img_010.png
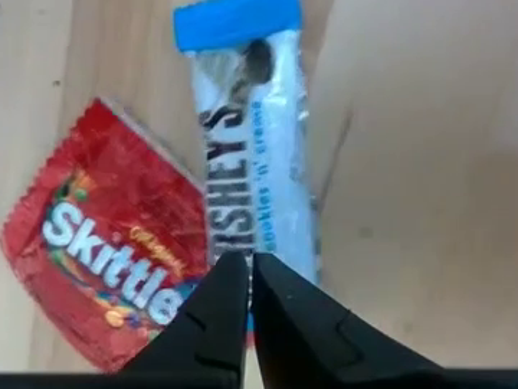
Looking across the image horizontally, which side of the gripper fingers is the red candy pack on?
left
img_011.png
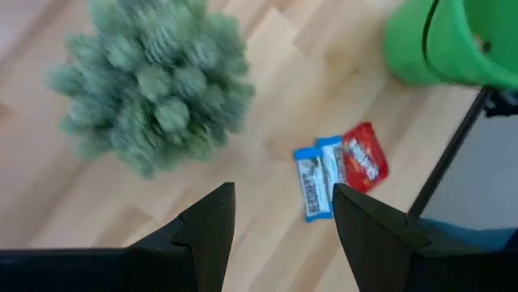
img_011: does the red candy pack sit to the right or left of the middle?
right
